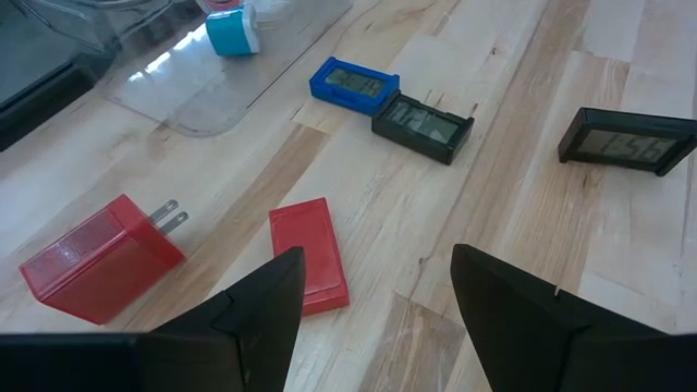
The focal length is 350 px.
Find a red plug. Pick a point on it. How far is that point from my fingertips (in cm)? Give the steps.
Where the fingertips would meet: pixel (383, 261), depth ≈ 11.0 cm
Red plug: pixel (104, 261), depth ≈ 16.9 cm
Ahead = object depth − fingertip depth = 16.9 − 11.0 = 5.9 cm
Right of the fingertips ≈ -13.0 cm
Down from the fingertips ≈ 1.1 cm
Total distance = √(ahead² + right² + down²) = √(5.9² + (-13.0)² + 1.1²) = 14.3 cm
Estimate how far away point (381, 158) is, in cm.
24.4
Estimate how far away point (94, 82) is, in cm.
31.2
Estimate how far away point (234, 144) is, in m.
0.261
